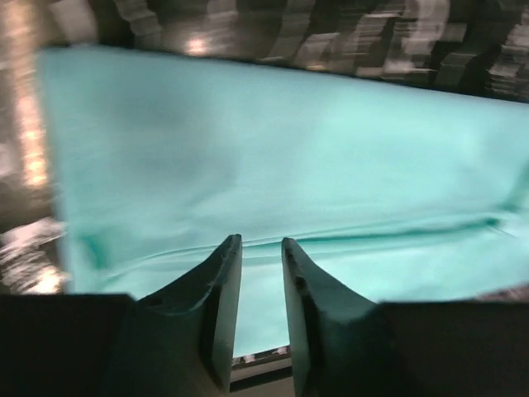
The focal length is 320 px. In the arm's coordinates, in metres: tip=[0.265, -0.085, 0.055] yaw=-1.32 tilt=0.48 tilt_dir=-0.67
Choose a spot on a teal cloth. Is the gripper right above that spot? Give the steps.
Teal cloth: pixel (395, 182)
Going straight down, the gripper lands at: (231, 193)
Gap right in the image: about 0.122 m
Gap up in the image: about -0.017 m (measured parallel to the ground, though from here the point appears above the landing spot)
Image right, in the arm's axes = (cos(yaw), sin(yaw)) = (cos(-1.32), sin(-1.32)) = (0.248, -0.969)
Image up, in the arm's axes = (-sin(yaw), cos(yaw)) = (0.969, 0.248)
Move = gap right * image right + gap up * image up = 0.122 * (0.248, -0.969) + (-0.017) * (0.969, 0.248) = (0.014, -0.122) m
Target = tip + move = (0.265, -0.085) + (0.014, -0.122) = (0.279, -0.207) m
Length of the move = sqrt(0.014^2 + (-0.122)^2) = 0.123 m
Lined up (within 0.02 m)? 0.123 >= 0.02, so no
